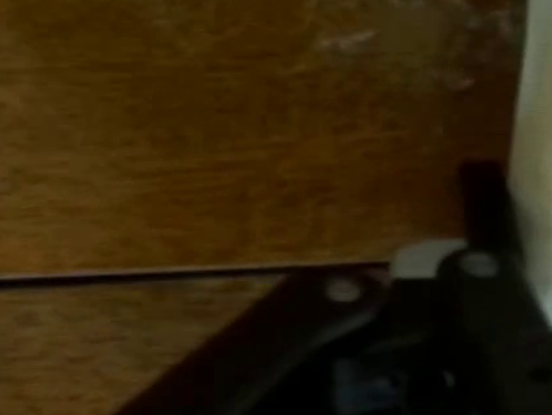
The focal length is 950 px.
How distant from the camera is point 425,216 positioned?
0.18 metres

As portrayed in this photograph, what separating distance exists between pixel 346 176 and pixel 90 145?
0.05 m

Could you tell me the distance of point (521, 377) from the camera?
96 mm

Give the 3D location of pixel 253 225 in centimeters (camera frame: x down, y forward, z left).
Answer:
(0.3, 17.8, 0.4)

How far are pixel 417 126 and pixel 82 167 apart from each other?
0.06 m

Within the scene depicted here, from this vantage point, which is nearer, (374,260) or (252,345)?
(252,345)

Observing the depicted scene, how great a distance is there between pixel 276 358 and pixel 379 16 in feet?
0.27

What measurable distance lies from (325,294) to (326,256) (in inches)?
2.40

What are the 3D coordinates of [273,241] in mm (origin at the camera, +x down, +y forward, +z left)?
(6, 179, 0)

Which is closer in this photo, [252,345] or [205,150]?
[252,345]

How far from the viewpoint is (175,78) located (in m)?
0.17

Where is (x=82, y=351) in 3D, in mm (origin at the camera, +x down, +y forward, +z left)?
(26, 182, 35)

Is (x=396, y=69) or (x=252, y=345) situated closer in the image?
(x=252, y=345)

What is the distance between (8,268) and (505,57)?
0.10m

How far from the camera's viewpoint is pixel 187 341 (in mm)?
183

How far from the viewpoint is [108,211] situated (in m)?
0.17

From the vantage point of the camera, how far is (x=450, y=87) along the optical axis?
17.3 centimetres

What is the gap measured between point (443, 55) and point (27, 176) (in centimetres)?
7.7

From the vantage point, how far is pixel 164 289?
18.0 centimetres

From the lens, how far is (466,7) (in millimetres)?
169

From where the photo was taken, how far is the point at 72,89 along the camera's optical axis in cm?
16.9
